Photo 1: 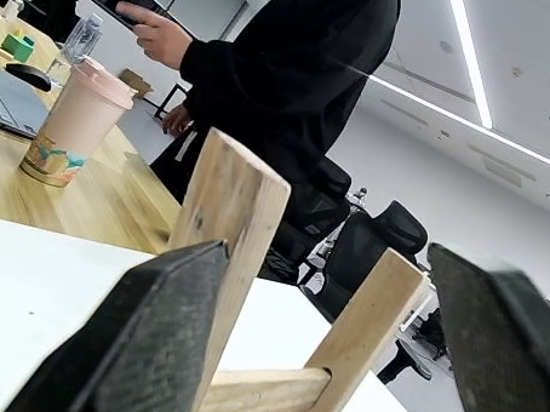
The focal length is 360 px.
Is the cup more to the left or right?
Left.
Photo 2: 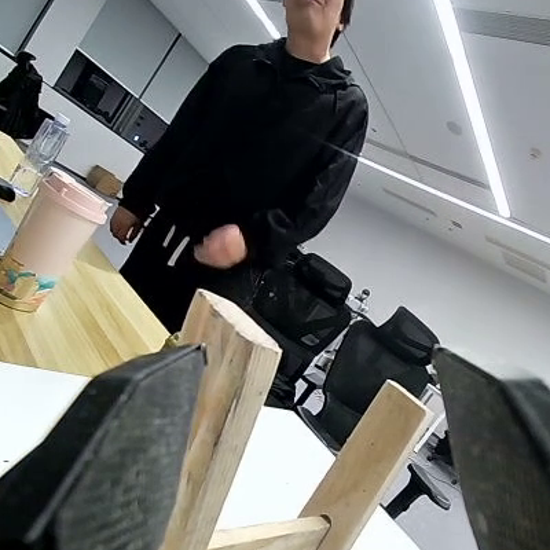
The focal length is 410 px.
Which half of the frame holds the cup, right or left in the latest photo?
Left.
